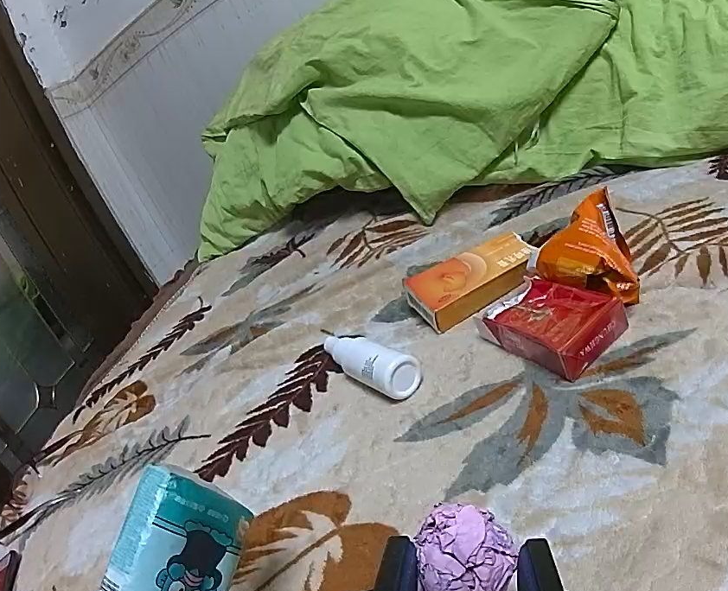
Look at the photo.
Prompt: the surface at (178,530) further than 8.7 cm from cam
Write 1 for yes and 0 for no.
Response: 1

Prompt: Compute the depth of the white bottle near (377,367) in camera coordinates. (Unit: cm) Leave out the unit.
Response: 33.9

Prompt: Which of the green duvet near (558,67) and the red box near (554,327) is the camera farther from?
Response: green duvet

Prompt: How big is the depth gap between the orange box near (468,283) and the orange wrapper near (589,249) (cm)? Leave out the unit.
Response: 7.6

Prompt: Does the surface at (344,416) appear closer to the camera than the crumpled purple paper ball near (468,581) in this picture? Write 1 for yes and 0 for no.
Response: 0

